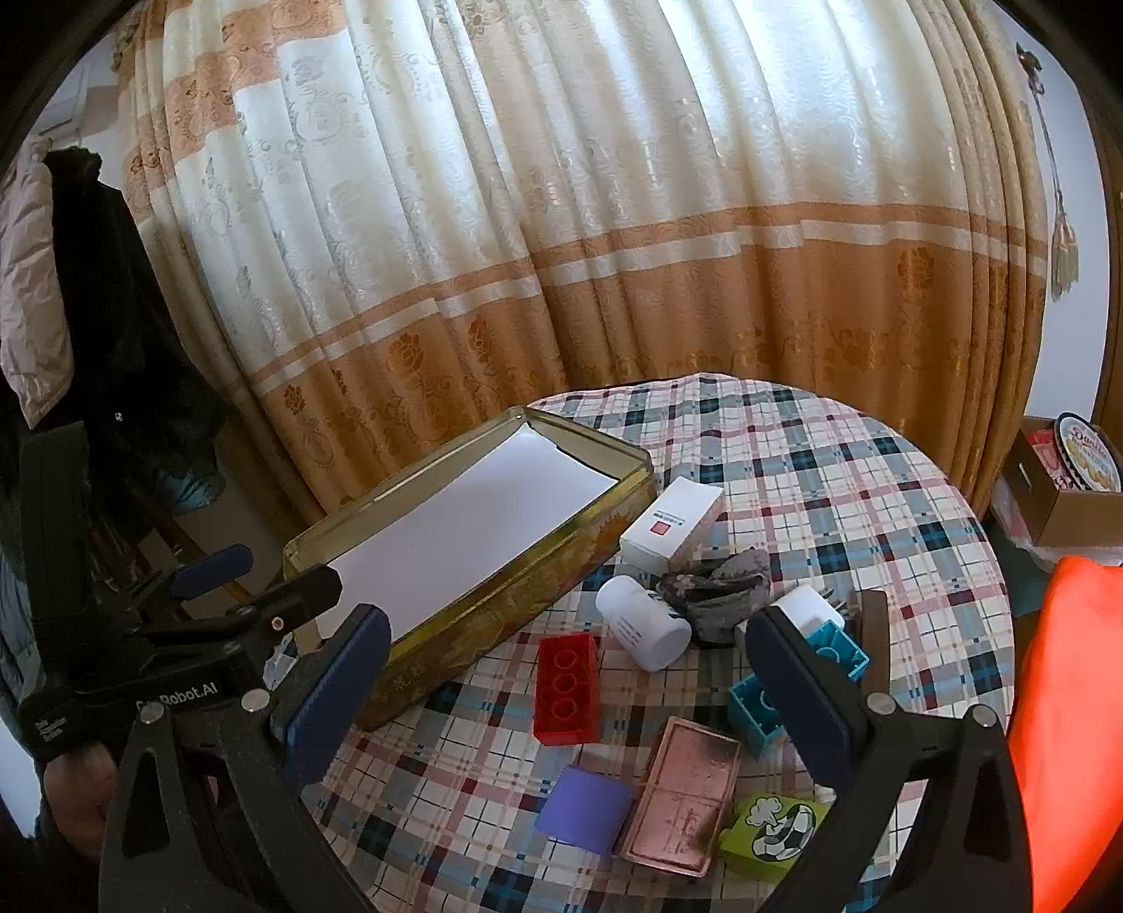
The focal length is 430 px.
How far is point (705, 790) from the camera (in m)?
0.15
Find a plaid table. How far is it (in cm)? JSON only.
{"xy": [878, 492], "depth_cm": 26.8}
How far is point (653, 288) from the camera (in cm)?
58.3
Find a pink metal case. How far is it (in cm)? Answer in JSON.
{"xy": [685, 794], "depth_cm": 14.8}
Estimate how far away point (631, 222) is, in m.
0.53
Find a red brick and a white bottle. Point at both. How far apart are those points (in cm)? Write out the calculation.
Red brick: at (566, 685), depth ≈ 22.1 cm
White bottle: at (643, 622), depth ≈ 22.1 cm
Offset across the image ≈ 5.6 cm
Depth offset = 22.1 − 22.1 = 0.0 cm
Total distance = √(offset across the image² + depth offset²) = √(5.6² + 0.0²) = 5.6 cm
